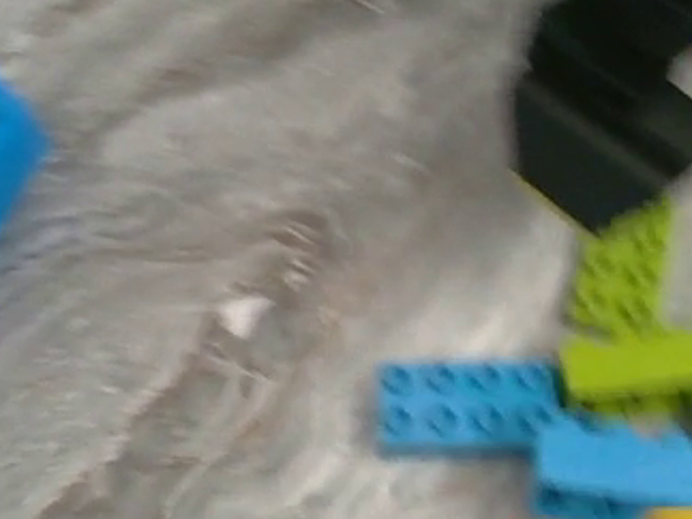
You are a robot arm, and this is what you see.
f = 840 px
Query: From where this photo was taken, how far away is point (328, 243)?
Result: Roughly 377 mm from the viewpoint.
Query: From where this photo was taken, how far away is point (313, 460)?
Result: Roughly 326 mm from the viewpoint.
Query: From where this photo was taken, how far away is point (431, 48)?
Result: Roughly 431 mm from the viewpoint.
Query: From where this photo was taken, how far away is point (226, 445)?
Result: Roughly 332 mm from the viewpoint.
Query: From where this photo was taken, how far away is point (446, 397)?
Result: Roughly 313 mm from the viewpoint.
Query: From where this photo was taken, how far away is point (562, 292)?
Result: Roughly 353 mm from the viewpoint.
